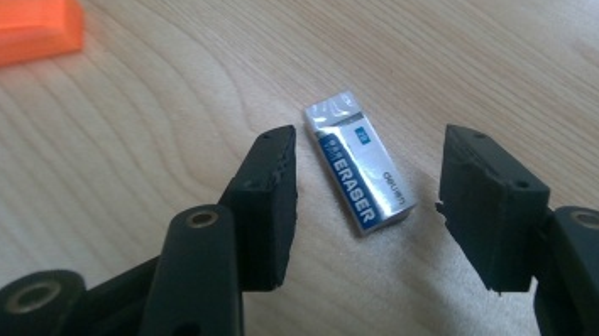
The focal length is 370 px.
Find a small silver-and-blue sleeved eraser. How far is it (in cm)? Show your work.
Position in the image: (359, 169)
Edge pixels: (329, 98), (391, 222)
Size in the image = √((391 - 329)² + (222 - 98)²) = 139 px
True size ≈ 4.4 cm
Depth = focal length · true size / size in the image = 370 · 4.4 / 139 = 11.7 cm
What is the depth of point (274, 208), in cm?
7.2
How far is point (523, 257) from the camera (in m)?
0.072
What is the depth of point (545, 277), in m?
0.067
